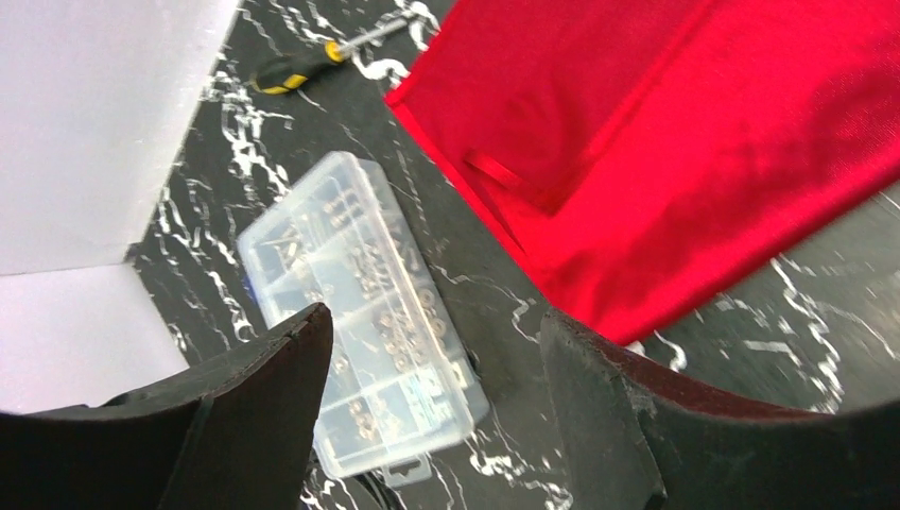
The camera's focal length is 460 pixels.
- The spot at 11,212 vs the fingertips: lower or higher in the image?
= higher
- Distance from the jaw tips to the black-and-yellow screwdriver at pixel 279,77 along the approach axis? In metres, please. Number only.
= 0.256
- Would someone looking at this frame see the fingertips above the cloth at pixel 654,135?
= no
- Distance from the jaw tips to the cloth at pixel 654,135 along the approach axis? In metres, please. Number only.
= 0.119
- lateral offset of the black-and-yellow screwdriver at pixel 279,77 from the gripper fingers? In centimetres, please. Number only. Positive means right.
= -12.5
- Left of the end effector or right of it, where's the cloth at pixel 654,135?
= right
